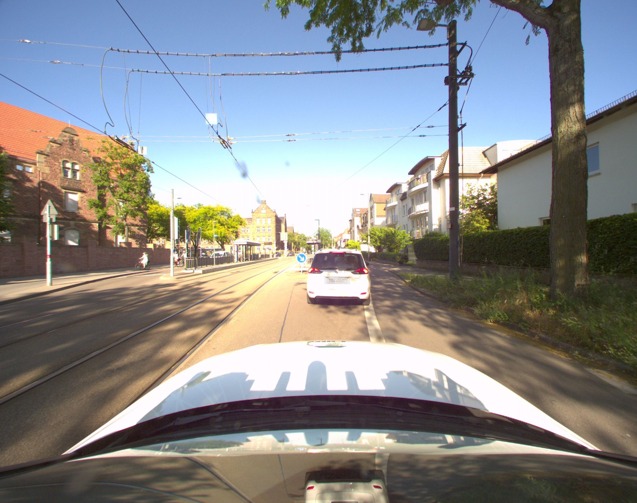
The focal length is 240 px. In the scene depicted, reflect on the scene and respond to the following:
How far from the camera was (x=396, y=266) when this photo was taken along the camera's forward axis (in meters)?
22.7

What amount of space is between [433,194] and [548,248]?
71.6 feet

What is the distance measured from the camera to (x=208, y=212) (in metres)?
52.6

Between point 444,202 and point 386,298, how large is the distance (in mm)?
19679

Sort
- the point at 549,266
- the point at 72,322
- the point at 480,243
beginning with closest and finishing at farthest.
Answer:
1. the point at 549,266
2. the point at 72,322
3. the point at 480,243

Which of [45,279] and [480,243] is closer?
[480,243]

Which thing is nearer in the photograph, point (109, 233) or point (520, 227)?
point (520, 227)

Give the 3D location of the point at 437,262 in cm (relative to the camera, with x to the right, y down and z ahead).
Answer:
(764, 85, 1594)

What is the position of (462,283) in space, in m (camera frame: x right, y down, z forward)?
(3.59, 0.84, 6.12)

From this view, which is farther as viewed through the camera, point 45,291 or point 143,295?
point 45,291

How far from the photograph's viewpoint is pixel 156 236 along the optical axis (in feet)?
183

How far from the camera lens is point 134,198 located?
122 feet

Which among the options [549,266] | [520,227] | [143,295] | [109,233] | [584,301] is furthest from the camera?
[109,233]

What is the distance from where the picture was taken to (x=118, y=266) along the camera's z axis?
23.6 m

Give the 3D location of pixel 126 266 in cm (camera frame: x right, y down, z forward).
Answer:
(-2039, 172, 2468)

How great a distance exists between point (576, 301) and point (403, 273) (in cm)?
1066

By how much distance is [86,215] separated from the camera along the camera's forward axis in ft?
105

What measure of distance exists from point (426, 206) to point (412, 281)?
17.6 metres

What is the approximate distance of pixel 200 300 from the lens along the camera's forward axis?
26.0 feet

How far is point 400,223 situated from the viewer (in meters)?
34.3

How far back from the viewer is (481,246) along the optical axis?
11.5 meters

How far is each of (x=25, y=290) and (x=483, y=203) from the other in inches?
1046

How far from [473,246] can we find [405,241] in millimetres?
16059
